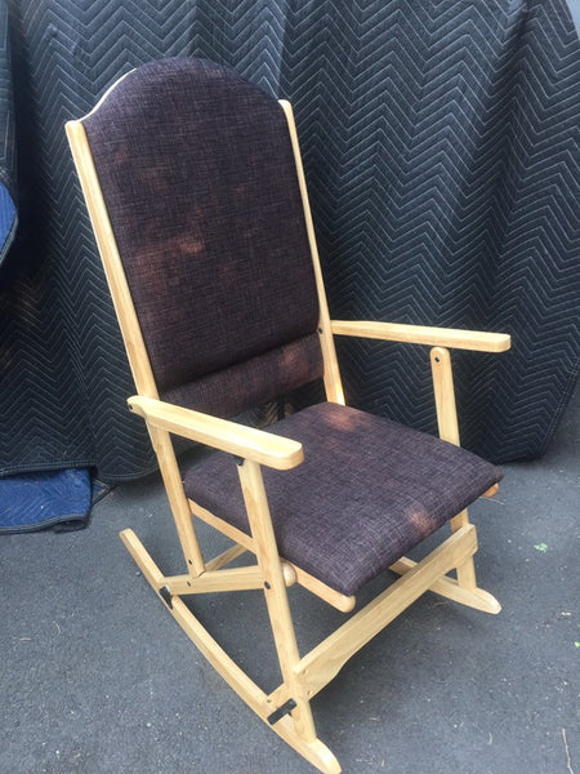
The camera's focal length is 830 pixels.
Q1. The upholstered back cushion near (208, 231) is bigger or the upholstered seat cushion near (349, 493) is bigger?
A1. Larger one: the upholstered back cushion.

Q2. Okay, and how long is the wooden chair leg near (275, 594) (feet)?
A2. 1.5 ft, roughly.

